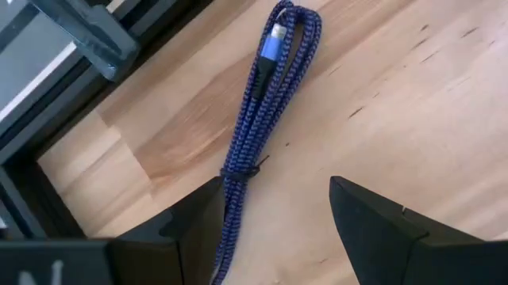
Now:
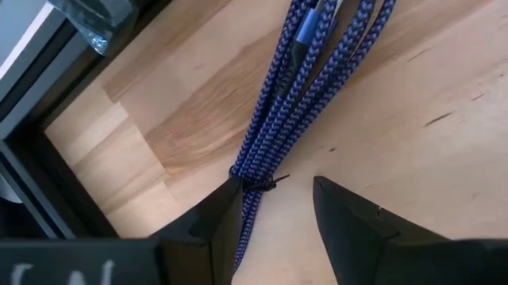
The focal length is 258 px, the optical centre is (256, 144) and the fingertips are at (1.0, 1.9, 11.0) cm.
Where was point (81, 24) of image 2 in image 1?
[98, 55]
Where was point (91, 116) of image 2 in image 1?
[86, 141]
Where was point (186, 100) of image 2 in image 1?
[170, 119]
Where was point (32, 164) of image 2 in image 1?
[24, 189]
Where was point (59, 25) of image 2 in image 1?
[74, 64]
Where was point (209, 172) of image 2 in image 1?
[191, 177]
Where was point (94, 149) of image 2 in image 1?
[84, 171]
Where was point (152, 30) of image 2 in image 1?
[147, 67]
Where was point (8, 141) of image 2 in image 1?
[6, 166]
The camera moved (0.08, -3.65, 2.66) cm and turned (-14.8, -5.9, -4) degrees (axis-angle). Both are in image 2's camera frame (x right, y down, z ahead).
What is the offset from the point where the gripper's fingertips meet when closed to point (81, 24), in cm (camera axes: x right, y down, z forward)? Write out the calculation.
In image 1: (98, 55)
Lens distortion: small
Corrected for the turn = (98, 55) rotated by (14.8, 5.9, 4) degrees = (123, -32)
Disparity in y = -32 - 24 = -56 px
Pixels from centre = -32 - 144 = -176 px
Depth = (focal length * move down - pixels from centre * move ahead) / disparity = (258 * (-3.65) - (-176) * 2.66) / (-56) = (-941.7 - (-468.16)) / (-56) = -473.54 / (-56) = 8.5 cm
Right of the camera = (x - centre x) * depth / focal length = (81 - 256) * 8.5 / 258 = -5.8 cm
Down from the camera = (y - centre y) * depth / focal length = (24 - 144) * 8.5 / 258 = -4.0 cm
From the fingertips = (right, down, depth) - fingertips = (-5.8, -4.0, 8.5) - (1.0, 1.9, 11.0) = (-6.8, -5.9, -2.5) cm
Would closing now pinch that exact spot? no
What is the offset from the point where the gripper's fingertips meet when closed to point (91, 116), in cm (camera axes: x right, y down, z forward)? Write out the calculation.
In image 1: (86, 141)
Lens distortion: small
Corrected for the turn = (86, 141) rotated by (14.8, 5.9, 4) degrees = (119, 64)
Disparity in y = 64 - 116 = -52 px
Pixels from centre = 64 - 144 = -80 px
Depth = (focal length * move down - pixels from centre * move ahead) / disparity = (258 * (-3.65) - (-80) * 2.66) / (-52) = (-941.7 - (-212.8)) / (-52) = -728.9 / (-52) = 14.0 cm
Right of the camera = (x - centre x) * depth / focal length = (91 - 256) * 14.0 / 258 = -9.0 cm
Down from the camera = (y - centre y) * depth / focal length = (116 - 144) * 14.0 / 258 = -1.5 cm
From the fingertips = (right, down, depth) - fingertips = (-9.0, -1.5, 14.0) - (1.0, 1.9, 11.0) = (-10.0, -3.4, 3.0) cm
Would closing now pinch that exact spot? no
